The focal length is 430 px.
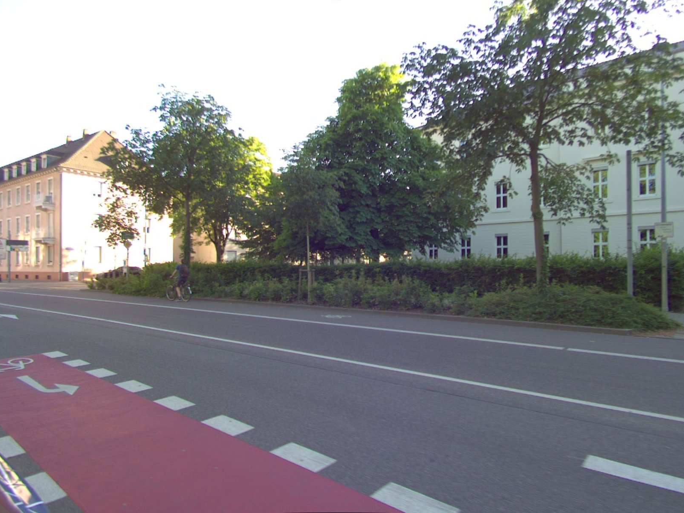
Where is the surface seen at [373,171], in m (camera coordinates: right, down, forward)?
(1.89, -4.87, 25.09)

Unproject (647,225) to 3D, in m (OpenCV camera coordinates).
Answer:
(19.34, -1.89, 27.18)

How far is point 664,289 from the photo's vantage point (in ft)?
46.6

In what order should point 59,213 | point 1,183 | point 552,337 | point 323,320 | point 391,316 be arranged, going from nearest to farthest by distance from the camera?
point 552,337 < point 323,320 < point 391,316 < point 59,213 < point 1,183

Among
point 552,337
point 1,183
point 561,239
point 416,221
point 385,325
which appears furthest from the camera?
point 1,183

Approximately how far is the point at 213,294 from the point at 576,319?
15.9m

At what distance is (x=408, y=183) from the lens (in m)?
25.0

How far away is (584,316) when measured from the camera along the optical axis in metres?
10.6

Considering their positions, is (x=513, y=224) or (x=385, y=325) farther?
(x=513, y=224)

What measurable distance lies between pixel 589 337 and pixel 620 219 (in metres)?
23.4

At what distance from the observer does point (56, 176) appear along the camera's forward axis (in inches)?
1711

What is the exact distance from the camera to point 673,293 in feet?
46.1

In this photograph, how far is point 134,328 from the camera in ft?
32.8

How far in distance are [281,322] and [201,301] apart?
962 centimetres

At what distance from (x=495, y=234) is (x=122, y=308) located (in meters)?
27.5

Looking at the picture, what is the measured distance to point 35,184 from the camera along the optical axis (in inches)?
1829

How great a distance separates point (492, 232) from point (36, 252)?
46892mm

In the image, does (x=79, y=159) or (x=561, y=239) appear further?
(x=79, y=159)

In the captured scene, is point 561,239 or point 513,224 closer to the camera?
point 561,239

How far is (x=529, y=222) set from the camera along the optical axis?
32.3 m

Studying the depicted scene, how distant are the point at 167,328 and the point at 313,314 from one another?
16.4ft

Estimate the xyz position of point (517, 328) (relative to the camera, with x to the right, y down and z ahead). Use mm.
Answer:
(4298, 1715, 10464)

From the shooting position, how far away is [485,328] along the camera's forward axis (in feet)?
34.1
